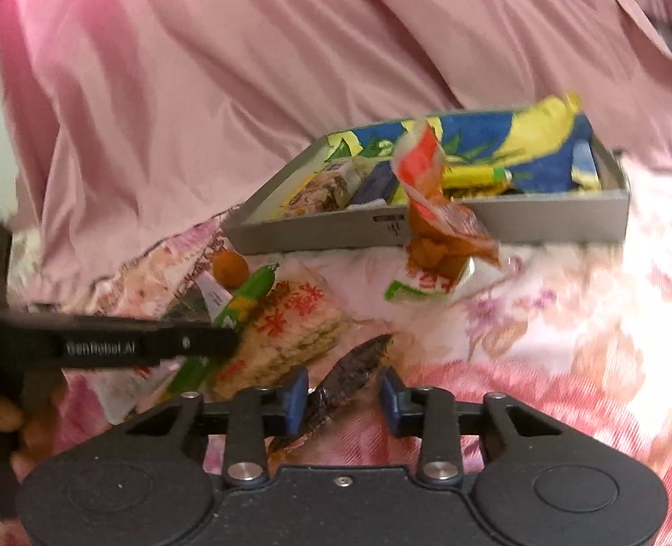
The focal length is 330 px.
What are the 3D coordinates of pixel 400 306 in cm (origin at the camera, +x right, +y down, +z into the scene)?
(3.9, 2.0, 20.1)

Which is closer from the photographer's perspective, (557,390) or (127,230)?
(557,390)

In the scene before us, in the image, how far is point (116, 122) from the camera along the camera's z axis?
468mm

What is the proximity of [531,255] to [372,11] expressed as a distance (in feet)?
1.393

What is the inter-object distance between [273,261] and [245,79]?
311 mm

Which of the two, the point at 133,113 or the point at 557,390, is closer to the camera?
the point at 557,390

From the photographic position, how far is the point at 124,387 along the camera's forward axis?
22.7cm

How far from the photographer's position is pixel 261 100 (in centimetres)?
47.4

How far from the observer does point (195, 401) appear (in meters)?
0.082

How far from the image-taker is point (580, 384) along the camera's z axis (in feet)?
0.374

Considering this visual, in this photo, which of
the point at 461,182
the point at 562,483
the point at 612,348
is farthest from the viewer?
the point at 461,182

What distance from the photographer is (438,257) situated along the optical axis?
0.630ft

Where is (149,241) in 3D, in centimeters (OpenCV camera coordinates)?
(-29.3, -5.4, 46.5)

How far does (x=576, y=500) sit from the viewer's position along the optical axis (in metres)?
0.036

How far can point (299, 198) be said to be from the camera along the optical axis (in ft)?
1.007

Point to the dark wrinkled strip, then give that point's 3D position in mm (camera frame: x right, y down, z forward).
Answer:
(348, 371), at (5, 42, 137)

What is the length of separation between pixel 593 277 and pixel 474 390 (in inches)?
3.91

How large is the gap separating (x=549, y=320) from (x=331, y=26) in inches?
18.59
